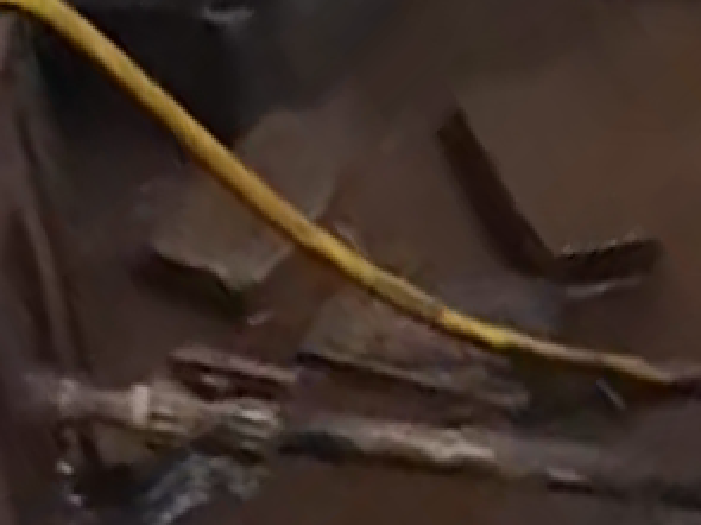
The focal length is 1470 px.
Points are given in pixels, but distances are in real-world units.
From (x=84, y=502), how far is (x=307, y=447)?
237 mm

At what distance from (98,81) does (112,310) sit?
27.3cm

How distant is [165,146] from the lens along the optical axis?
1.222m

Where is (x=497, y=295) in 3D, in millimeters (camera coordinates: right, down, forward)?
(138, 32, 1418)

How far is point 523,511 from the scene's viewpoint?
4.107ft

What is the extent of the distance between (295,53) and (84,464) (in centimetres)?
69.9

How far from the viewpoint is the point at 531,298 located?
1.424 metres

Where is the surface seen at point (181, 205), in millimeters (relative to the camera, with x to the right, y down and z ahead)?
(-147, -50, 1284)

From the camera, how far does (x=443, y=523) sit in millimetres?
1241

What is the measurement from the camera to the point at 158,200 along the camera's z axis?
50.19 inches

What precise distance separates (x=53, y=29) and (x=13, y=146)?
0.162 m

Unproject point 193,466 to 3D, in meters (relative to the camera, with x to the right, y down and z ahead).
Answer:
(-0.129, 0.168, 1.198)

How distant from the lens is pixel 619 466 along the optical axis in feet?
3.474

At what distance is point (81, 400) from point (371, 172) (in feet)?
1.827

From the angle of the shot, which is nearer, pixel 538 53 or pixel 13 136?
pixel 13 136

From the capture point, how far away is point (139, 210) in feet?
4.186

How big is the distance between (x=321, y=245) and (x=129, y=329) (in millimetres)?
260

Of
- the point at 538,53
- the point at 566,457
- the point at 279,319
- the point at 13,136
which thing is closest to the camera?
the point at 13,136

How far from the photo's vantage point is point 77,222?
125.8cm

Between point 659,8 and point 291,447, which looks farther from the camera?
point 659,8

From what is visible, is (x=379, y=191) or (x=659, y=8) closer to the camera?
(x=379, y=191)

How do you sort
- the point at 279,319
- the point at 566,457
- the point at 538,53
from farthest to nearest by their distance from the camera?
the point at 538,53, the point at 279,319, the point at 566,457

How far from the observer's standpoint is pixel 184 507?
1.182m
